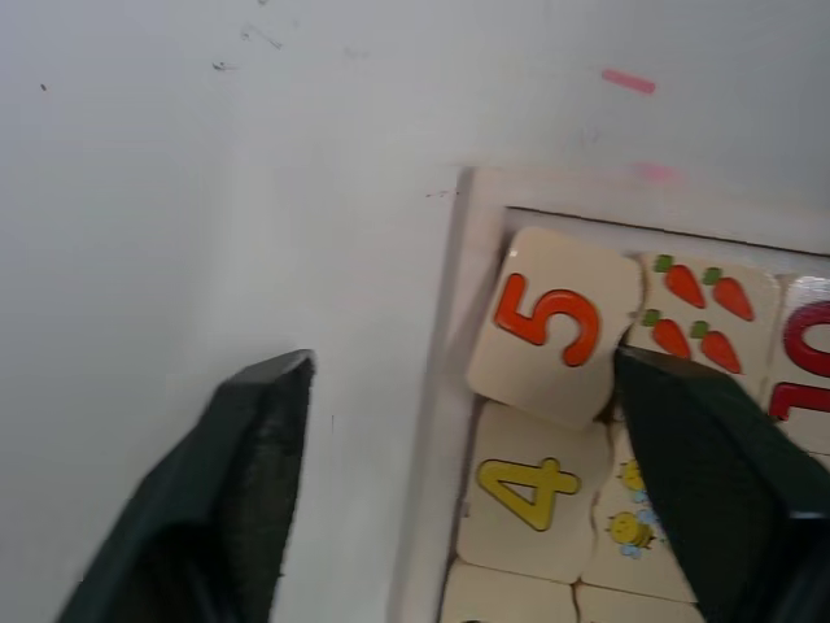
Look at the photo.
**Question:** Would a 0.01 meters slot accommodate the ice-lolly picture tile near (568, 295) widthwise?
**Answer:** no

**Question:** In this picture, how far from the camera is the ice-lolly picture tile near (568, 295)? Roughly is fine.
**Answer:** 11 centimeters

